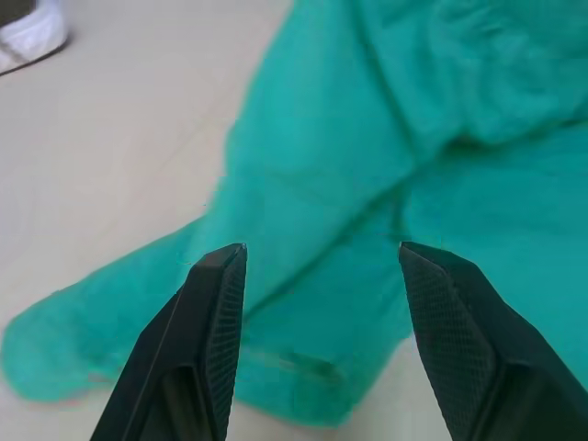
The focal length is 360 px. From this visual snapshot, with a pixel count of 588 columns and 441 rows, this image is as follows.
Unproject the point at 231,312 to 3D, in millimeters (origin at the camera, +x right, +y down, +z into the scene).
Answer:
(-14, 20, 81)

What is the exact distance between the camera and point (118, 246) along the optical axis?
21.8cm

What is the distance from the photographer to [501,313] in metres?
0.066

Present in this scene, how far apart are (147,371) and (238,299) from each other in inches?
1.23

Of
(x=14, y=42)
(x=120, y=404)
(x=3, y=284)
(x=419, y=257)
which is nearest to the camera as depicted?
(x=120, y=404)

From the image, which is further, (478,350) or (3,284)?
(3,284)

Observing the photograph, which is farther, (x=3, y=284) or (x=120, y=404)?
(x=3, y=284)

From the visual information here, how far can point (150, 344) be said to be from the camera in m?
0.066

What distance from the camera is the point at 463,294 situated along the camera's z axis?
0.069m

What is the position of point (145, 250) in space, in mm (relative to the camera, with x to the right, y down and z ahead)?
(-87, 17, 212)

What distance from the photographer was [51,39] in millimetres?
400

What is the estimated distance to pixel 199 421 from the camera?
66mm

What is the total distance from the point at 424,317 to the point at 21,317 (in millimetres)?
198

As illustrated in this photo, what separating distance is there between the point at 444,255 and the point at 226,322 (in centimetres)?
5.1

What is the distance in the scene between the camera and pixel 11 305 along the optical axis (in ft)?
0.621

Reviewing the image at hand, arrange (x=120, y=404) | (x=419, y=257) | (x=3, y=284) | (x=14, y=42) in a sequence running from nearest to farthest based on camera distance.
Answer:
(x=120, y=404), (x=419, y=257), (x=3, y=284), (x=14, y=42)

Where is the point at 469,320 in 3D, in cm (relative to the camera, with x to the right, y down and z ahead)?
(3.2, 1.8, 6.5)

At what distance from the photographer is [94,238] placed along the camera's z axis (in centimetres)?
22.6

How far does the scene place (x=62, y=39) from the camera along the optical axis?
0.410 meters

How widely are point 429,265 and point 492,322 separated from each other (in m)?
0.021

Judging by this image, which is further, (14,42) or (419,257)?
(14,42)
